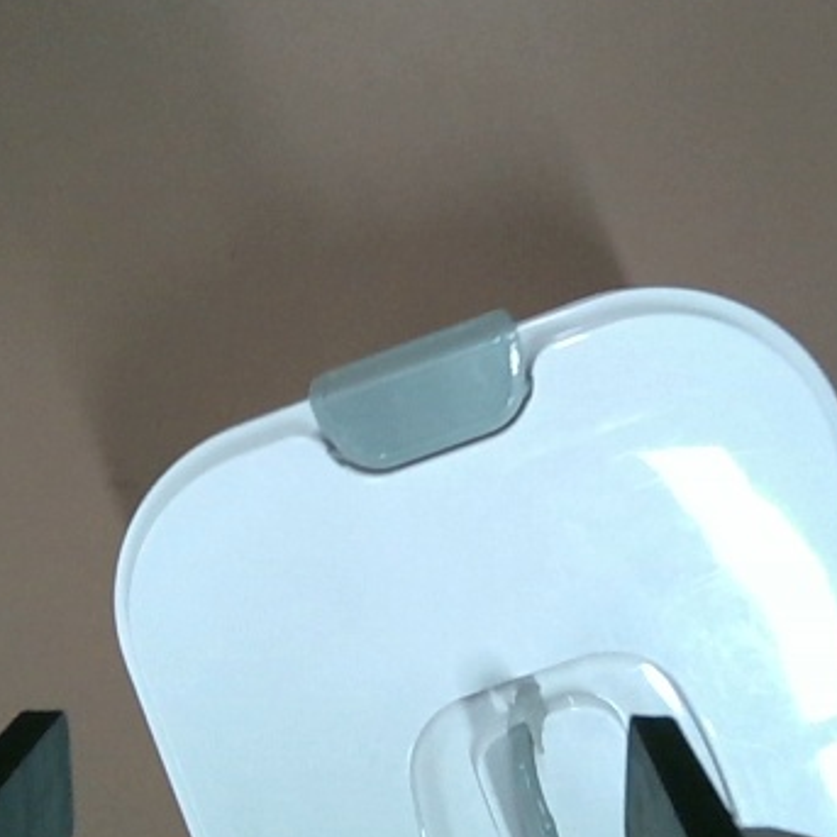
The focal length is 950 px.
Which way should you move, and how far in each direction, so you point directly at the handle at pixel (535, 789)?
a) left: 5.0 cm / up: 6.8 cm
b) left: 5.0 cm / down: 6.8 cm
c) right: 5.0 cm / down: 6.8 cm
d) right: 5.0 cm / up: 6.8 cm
c)
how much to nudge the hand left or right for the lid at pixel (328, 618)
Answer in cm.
left: 1.4 cm
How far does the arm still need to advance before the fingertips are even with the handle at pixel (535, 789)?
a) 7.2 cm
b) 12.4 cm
b)
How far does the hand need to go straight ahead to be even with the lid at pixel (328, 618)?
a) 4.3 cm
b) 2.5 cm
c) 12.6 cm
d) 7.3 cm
c)
